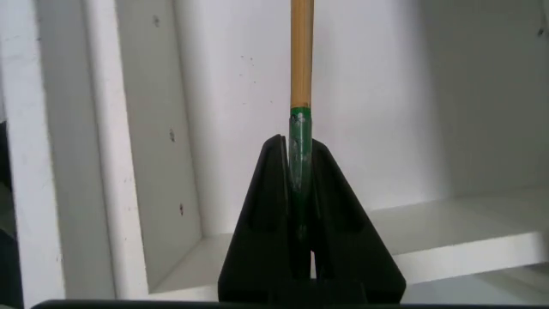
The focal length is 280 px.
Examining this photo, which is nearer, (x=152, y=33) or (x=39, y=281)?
(x=39, y=281)

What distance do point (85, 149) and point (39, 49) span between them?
5.4 centimetres

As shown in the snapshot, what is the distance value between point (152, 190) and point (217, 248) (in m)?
0.078

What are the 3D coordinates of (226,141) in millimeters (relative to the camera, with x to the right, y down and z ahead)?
(-50, -11, 297)

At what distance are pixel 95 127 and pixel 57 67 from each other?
0.123 feet

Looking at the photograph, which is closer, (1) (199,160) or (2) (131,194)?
(2) (131,194)

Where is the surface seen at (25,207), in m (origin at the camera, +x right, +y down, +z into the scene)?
(-0.116, 0.026, 0.131)

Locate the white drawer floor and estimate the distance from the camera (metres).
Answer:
[377, 102], 0.306 metres

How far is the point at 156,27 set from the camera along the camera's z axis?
0.824 ft

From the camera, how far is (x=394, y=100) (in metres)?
0.307

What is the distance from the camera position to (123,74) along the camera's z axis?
0.183 m

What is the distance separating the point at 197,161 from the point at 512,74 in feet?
1.162

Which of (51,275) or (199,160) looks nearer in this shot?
(51,275)

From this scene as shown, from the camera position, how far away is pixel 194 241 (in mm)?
256

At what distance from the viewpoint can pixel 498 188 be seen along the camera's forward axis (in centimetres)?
29.8

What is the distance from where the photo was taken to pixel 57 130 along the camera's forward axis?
5.57 inches

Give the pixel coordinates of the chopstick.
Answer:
[301, 51]

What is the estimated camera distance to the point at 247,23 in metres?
0.310

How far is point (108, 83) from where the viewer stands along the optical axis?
177 millimetres
